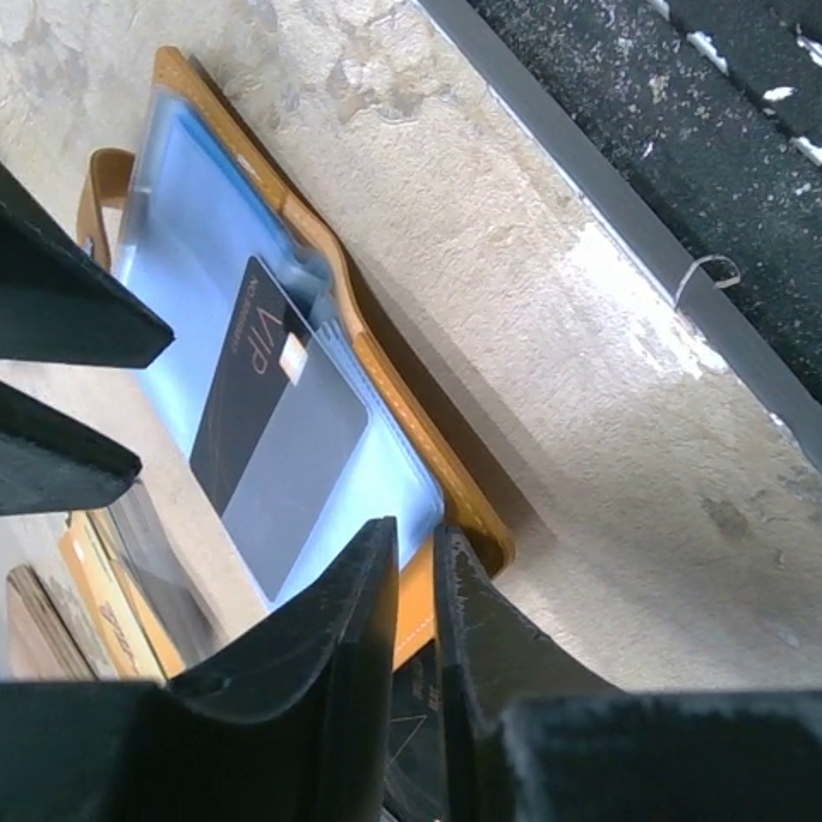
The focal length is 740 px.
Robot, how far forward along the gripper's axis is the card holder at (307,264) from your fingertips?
2.3 in
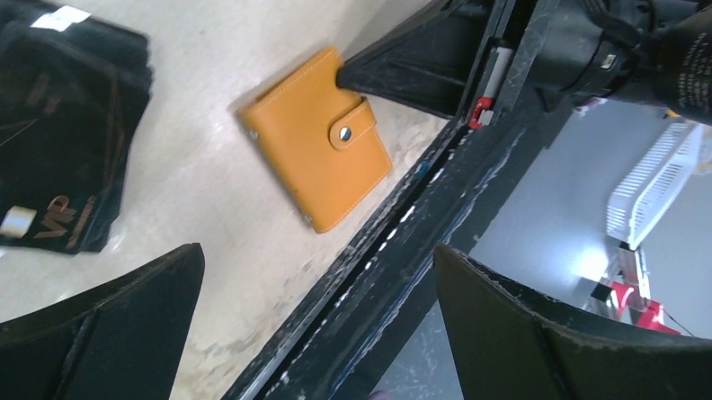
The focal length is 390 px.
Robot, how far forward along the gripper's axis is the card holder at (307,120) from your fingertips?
4.5 in
